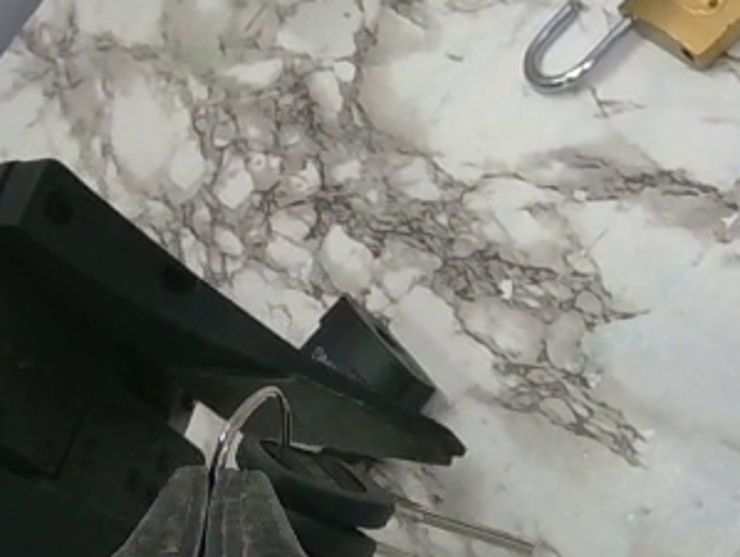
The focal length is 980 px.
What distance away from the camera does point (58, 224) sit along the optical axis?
0.212m

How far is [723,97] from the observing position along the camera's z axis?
0.396 metres

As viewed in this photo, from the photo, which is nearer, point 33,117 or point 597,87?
point 597,87

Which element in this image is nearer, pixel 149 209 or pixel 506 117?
pixel 506 117

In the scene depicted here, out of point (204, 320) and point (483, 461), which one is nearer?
point (204, 320)

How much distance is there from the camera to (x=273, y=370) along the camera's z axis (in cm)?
22.4

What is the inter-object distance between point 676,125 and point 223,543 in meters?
0.338

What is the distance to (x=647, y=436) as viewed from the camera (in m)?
0.352

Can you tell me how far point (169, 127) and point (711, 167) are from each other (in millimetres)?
304

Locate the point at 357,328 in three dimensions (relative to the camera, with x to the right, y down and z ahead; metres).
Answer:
(-0.006, 0.021, 0.399)

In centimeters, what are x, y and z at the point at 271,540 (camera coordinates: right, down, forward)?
(-1.1, 2.9, 10.5)

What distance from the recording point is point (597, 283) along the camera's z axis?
15.27 inches

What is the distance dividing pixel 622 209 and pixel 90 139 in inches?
13.45

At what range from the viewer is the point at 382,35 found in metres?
0.505

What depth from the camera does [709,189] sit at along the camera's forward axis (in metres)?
0.382

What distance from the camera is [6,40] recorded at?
0.730 meters

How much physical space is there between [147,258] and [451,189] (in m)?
0.238
